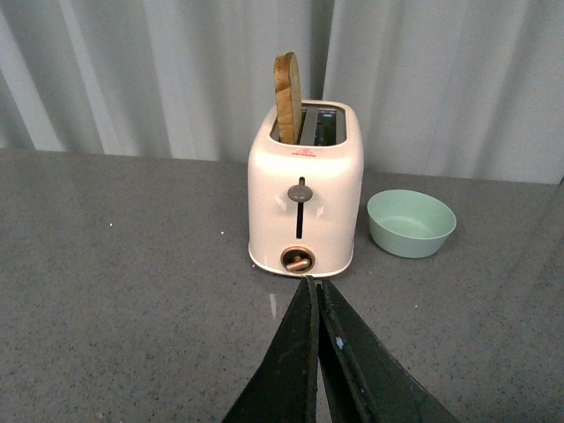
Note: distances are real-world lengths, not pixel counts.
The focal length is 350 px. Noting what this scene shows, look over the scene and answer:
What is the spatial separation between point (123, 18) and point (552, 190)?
0.816m

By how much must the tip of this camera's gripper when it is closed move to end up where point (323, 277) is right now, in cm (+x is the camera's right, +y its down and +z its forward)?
(4.4, 5.4, 33.6)

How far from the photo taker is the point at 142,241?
1.627ft

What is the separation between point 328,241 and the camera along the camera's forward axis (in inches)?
15.14

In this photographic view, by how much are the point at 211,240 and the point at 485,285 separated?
0.360m

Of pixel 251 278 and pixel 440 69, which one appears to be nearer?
pixel 251 278

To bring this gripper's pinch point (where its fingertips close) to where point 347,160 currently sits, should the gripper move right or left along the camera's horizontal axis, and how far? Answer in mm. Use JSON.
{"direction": "right", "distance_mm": 57}

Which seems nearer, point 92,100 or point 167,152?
point 92,100

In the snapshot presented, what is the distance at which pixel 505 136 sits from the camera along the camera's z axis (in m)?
0.626

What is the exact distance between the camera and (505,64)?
56.0cm

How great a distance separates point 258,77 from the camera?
59.4 centimetres

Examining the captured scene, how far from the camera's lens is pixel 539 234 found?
52.2 cm

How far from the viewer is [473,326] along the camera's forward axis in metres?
0.377

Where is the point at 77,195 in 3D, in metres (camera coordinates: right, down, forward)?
(-0.353, -0.037, 0.605)

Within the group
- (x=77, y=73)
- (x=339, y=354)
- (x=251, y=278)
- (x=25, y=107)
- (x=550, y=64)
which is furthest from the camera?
(x=25, y=107)

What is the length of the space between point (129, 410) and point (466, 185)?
2.089ft

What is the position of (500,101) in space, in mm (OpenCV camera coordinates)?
(373, -195, 593)

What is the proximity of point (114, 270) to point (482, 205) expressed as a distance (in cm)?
58.0

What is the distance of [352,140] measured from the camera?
15.31 inches

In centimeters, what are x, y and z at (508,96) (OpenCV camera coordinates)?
(38.3, -20.2, 58.6)

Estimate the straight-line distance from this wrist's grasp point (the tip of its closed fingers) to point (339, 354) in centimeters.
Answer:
3.1

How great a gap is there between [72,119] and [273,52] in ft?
1.467

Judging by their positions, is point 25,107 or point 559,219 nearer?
point 559,219

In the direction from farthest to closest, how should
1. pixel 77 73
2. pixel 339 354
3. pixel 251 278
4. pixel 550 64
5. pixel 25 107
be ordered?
1. pixel 25 107
2. pixel 77 73
3. pixel 550 64
4. pixel 251 278
5. pixel 339 354

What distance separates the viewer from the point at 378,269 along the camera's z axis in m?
0.453

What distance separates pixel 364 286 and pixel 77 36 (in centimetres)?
60.5

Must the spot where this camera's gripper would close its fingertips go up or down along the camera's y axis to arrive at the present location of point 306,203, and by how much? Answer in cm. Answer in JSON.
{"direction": "up", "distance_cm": 3.5}
